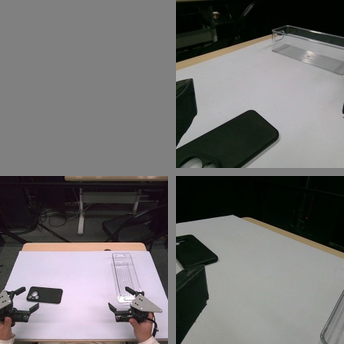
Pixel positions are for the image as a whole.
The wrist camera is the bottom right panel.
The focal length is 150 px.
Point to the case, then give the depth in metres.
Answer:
(190,250), 0.378 metres

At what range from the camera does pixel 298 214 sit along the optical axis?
1985 mm

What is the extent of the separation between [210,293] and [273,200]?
5.205ft

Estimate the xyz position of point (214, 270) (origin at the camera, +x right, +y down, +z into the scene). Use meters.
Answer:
(-0.096, 0.023, 0.332)

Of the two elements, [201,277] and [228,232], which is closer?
[201,277]

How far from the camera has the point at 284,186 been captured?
3.907 feet

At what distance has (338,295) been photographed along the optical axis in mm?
293

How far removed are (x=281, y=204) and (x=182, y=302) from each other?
1.745 meters

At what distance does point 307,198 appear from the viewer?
195.6cm

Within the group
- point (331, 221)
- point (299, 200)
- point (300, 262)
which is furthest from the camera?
point (299, 200)

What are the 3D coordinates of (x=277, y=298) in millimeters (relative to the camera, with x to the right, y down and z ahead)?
(31, 70, 274)

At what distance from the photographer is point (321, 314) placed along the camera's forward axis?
25.1 centimetres

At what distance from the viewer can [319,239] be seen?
6.222 ft

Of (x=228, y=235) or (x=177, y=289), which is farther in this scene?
(x=228, y=235)

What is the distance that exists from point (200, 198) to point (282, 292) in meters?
0.858

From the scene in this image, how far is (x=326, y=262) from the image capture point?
1.312 ft

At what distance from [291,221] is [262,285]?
5.132 ft

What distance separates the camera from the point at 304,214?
206.0 cm
